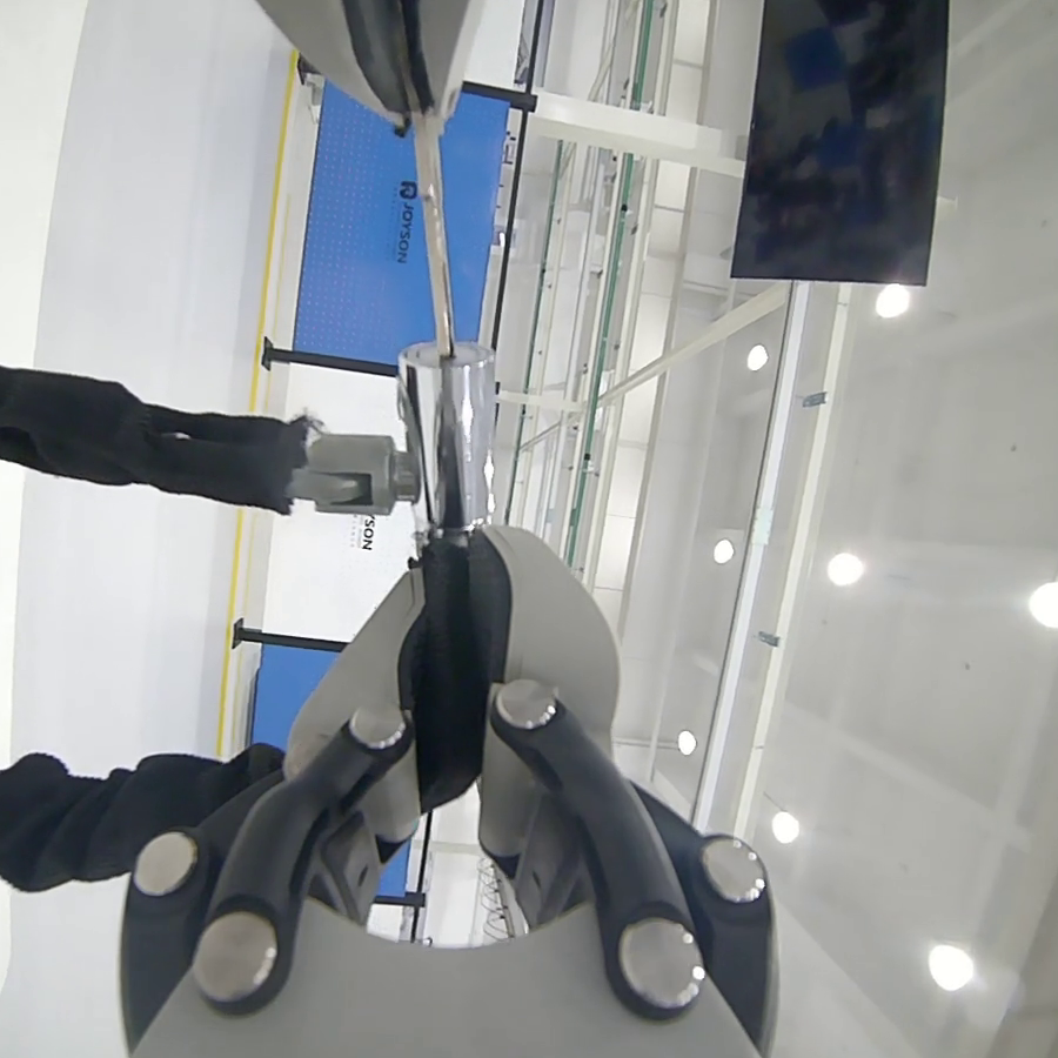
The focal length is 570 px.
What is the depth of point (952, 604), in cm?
348.2
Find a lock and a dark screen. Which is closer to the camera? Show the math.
Lock: pixel (443, 432), depth ≈ 10.3 cm
Dark screen: pixel (843, 132), depth ≈ 243.7 cm
Compare the depths: 10.3 < 243.7
Closer to the camera: lock
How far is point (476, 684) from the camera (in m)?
0.11
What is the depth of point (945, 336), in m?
3.37
